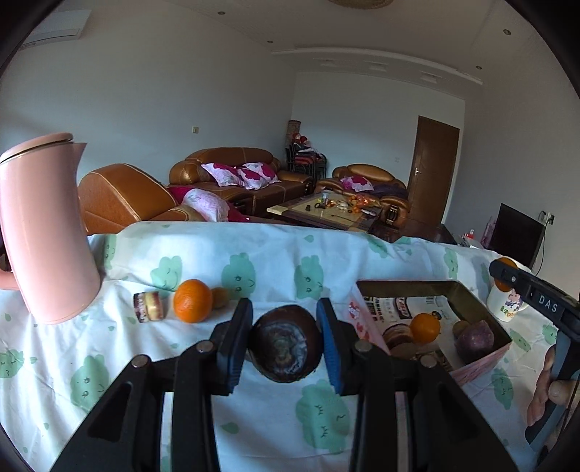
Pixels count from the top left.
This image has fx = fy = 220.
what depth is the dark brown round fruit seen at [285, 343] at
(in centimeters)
9
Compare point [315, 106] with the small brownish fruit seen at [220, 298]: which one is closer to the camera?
small brownish fruit seen at [220, 298]
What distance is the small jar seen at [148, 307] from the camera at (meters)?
0.19
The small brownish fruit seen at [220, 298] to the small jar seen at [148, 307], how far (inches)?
3
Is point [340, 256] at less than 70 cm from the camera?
yes
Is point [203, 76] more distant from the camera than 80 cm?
yes
